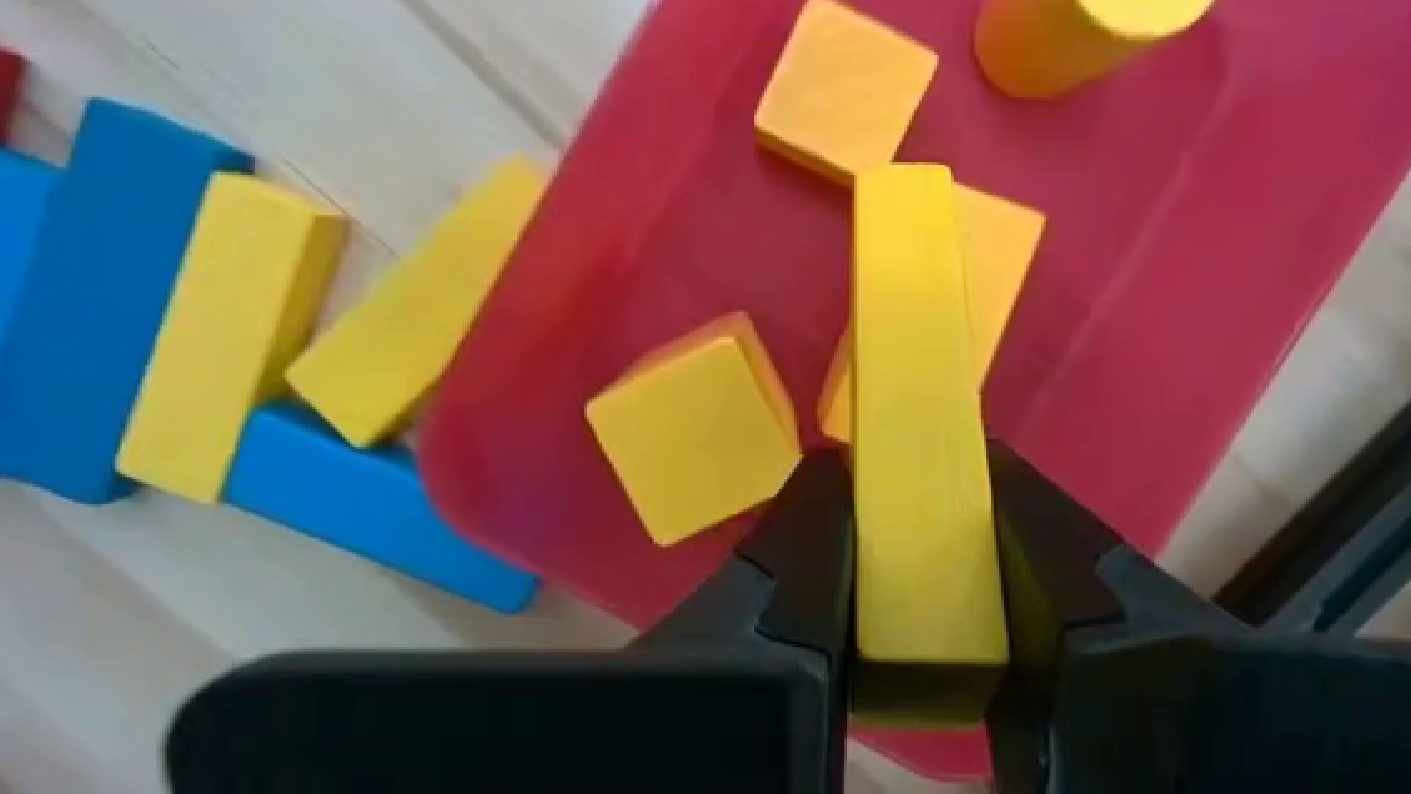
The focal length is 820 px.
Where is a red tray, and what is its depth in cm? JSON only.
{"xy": [1212, 168], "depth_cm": 20.0}
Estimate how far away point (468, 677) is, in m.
0.036
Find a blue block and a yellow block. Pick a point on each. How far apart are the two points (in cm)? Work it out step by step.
Blue block: pixel (330, 490), depth ≈ 19.2 cm
Yellow block: pixel (263, 240), depth ≈ 18.3 cm
Offset in the image plane ≈ 5.9 cm
Depth offset = 19.2 - 18.3 = 0.9 cm
Total distance = sqrt(offset in the image plane^2 + depth offset^2) = sqrt(5.9^2 + 0.9^2) = 6.0 cm
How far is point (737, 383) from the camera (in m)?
0.144
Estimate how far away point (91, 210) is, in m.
0.181
